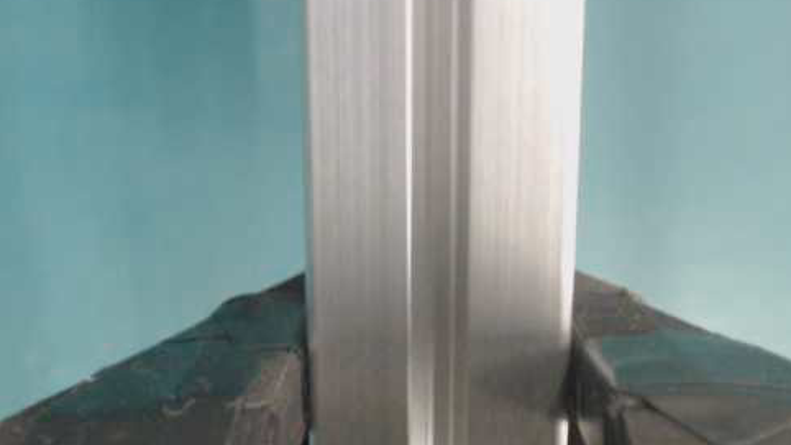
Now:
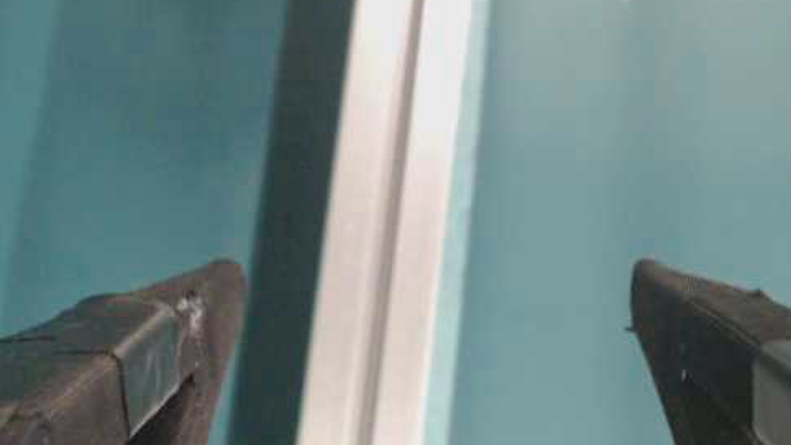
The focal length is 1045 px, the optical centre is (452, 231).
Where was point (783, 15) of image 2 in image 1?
out of view
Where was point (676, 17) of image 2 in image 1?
out of view
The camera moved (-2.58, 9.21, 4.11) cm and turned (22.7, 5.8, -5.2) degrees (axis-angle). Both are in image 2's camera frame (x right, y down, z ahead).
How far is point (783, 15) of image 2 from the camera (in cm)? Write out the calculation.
Same point in image 1: out of view, so can't triangulate
Estimated depth: about 34.6 cm
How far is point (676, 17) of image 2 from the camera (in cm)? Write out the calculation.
Same point in image 1: out of view, so can't triangulate
Estimated depth: about 34.3 cm
